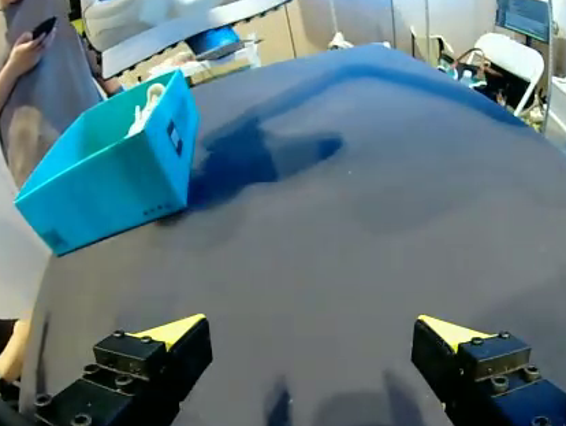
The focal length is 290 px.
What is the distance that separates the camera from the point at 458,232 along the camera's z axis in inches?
11.19

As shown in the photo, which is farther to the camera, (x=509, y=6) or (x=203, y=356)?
(x=509, y=6)

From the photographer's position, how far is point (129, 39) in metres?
0.233

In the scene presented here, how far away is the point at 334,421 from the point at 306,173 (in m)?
0.324

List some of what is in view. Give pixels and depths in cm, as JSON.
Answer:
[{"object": "shoebox", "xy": [110, 170], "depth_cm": 34.8}]

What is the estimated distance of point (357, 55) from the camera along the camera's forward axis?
82.1 centimetres

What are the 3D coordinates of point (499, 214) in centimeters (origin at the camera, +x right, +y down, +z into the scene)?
(26.5, 0.2, 28.3)

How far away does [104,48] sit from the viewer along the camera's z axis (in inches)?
9.28

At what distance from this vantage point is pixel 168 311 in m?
0.299

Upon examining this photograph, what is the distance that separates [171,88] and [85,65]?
46.1cm

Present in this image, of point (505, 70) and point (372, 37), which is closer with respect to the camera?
point (505, 70)

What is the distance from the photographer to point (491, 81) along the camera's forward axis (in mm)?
932

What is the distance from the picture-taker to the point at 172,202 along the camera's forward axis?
409mm

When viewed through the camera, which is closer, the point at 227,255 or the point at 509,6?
the point at 227,255

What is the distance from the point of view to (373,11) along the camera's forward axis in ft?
5.632

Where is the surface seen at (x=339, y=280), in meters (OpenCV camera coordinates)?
(0.057, 0.068, 0.283)

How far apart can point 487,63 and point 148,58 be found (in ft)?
4.564

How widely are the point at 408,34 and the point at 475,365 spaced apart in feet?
8.027
